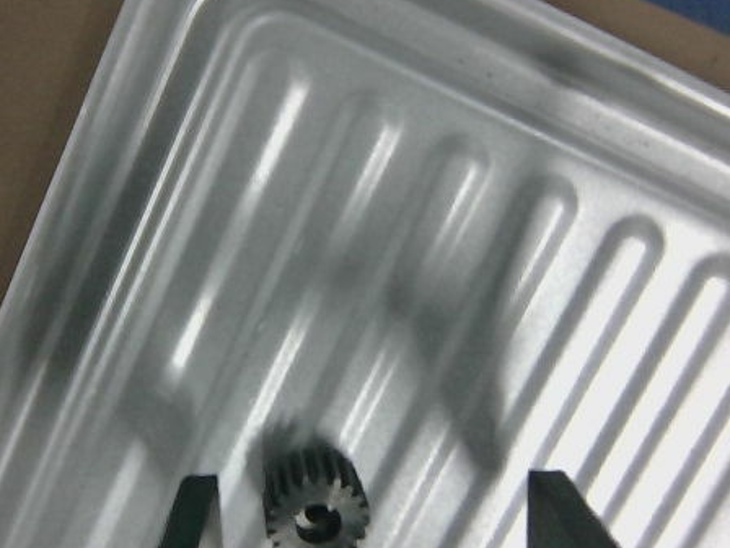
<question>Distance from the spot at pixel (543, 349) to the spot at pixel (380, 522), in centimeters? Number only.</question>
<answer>5.1</answer>
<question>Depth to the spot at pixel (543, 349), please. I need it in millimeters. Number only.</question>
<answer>163</answer>
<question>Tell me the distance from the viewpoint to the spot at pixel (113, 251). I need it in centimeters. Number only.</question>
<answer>14.9</answer>
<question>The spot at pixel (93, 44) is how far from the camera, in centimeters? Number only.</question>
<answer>14.2</answer>
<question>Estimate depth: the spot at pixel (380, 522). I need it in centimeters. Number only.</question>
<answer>16.8</answer>
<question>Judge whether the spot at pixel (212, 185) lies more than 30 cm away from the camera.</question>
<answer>no</answer>
